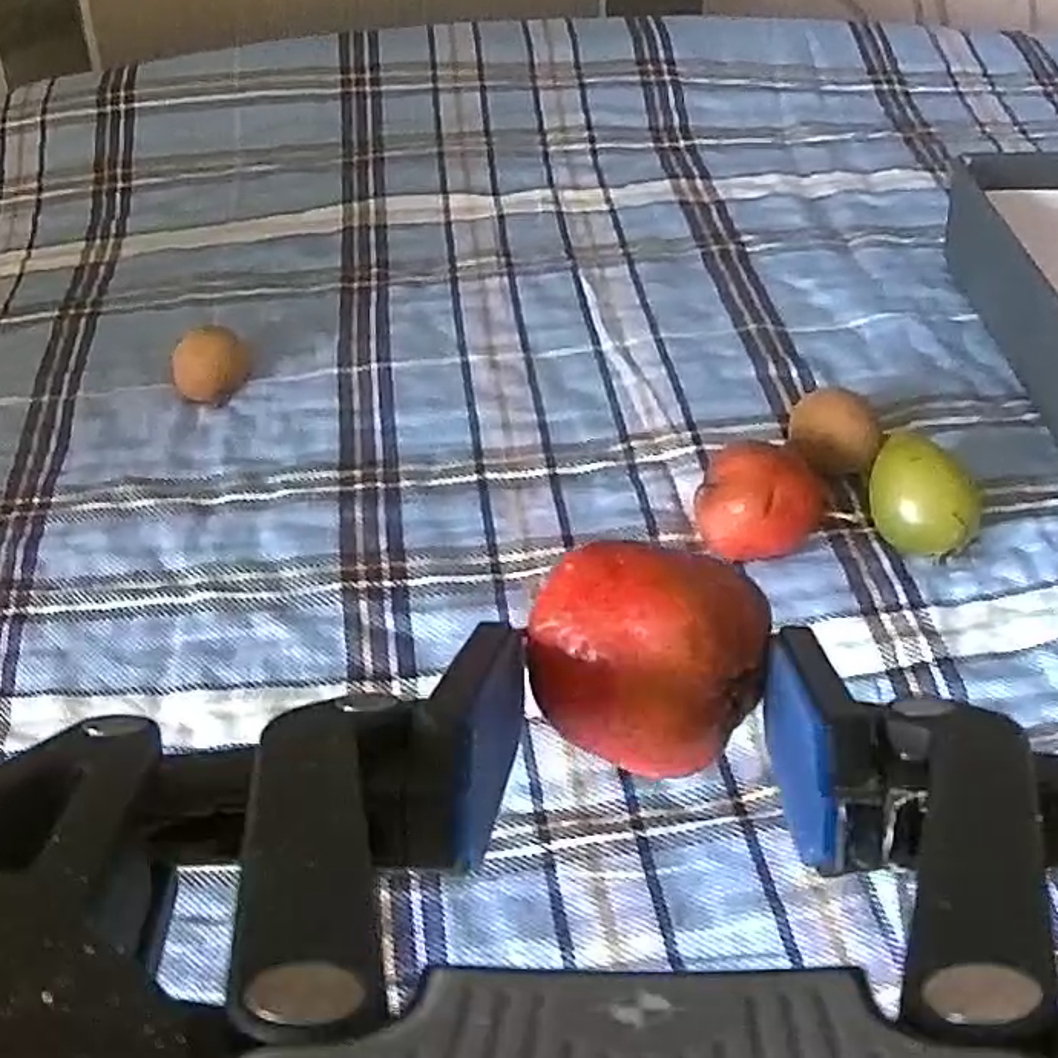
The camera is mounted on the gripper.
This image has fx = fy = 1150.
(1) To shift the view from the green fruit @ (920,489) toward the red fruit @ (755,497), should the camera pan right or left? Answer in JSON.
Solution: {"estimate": "left"}
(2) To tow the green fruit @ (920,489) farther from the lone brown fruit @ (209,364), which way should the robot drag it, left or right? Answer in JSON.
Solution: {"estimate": "right"}
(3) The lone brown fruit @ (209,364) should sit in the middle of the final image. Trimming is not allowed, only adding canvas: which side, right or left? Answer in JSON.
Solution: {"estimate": "left"}
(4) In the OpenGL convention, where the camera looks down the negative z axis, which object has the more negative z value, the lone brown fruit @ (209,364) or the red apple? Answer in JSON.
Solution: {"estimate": "the lone brown fruit"}
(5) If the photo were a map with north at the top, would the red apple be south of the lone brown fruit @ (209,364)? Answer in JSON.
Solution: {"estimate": "yes"}
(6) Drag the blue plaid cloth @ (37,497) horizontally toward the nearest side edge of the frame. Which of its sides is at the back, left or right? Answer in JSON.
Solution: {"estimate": "right"}
